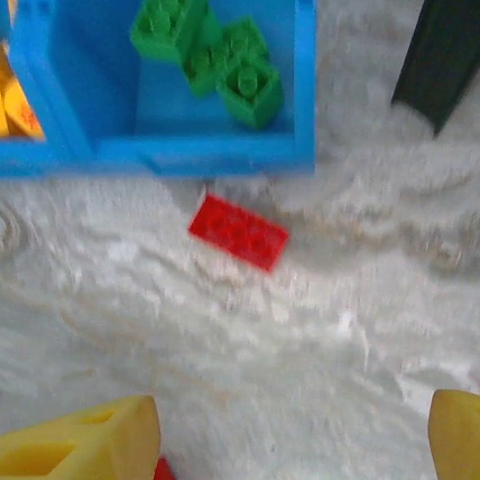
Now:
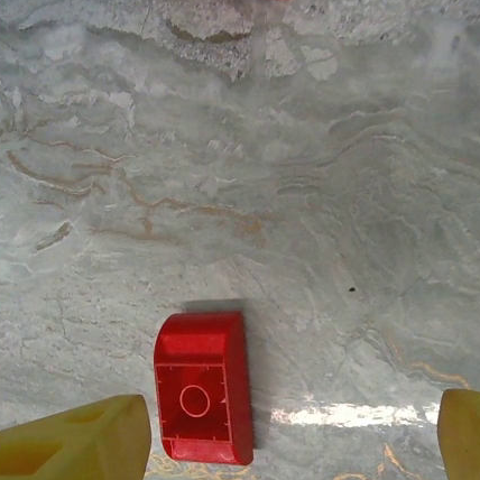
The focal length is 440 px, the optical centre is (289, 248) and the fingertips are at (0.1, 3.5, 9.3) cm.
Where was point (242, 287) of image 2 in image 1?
[206, 435]
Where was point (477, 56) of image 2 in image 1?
[360, 333]
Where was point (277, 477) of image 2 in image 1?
out of view
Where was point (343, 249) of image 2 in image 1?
[272, 423]
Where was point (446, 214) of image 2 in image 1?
[332, 414]
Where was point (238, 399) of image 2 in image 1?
out of view
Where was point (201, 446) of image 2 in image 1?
out of view
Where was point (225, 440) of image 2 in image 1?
out of view
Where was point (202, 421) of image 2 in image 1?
out of view
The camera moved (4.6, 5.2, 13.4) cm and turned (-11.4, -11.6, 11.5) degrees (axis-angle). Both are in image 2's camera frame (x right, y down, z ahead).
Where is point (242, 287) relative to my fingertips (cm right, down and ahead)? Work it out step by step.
Match in image 1: (206, 435)
Lens distortion: small
Corrected for the turn = (206, 435) rotated by (11.4, 11.6, -11.5) degrees = (326, 341)
Shift in x = 326 − 242 = 84 px
Pixels from centre = 326 − 289 = 37 px
Depth = (focal length × move right − pixels from centre × move ahead) ÷ shift = (440 × 4.6 − 37 × 13.4) ÷ 84 = (2024 − 495.8) ÷ 84 = 1528.2 ÷ 84 = 18.2 cm
Right of the camera = (x − centre x) × depth ÷ focal length = (242 − 289) × 18.2 ÷ 440 = -1.9 cm
Down from the camera = (y − centre y) × depth ÷ focal length = (287 − 248) × 18.2 ÷ 440 = 1.6 cm
Offset = (right, down, depth) − fingertips = (-1.9, 1.6, 18.2) − (0.1, 3.5, 9.3) = (-2.0, -1.9, 8.9) cm
Is that point where the fingertips would close? no
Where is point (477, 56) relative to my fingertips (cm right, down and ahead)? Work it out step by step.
Match in image 1: (360, 333)
Lens distortion: small
Corrected for the turn = (360, 333) rotated by (11.4, 11.6, -11.5) degrees = (461, 221)
Shift in y = 221 − 56 = 165 px
Pixels from centre = 221 − 248 = -27 px
Depth = (focal length × move down − pixels from centre × move ahead) ÷ shift = (440 × 5.2 − (-27) × 13.4) ÷ 165 = (2288 − (-361.8)) ÷ 165 = 2649.8 ÷ 165 = 16.1 cm
Right of the camera = (x − centre x) × depth ÷ focal length = (477 − 289) × 16.1 ÷ 440 = 6.9 cm
Down from the camera = (y − centre y) × depth ÷ focal length = (56 − 248) × 16.1 ÷ 440 = -7.0 cm
Offset = (right, down, depth) − fingertips = (6.9, -7.0, 16.1) − (0.1, 3.5, 9.3) = (6.8, -10.5, 6.8) cm
Is that point where the fingertips would close? no
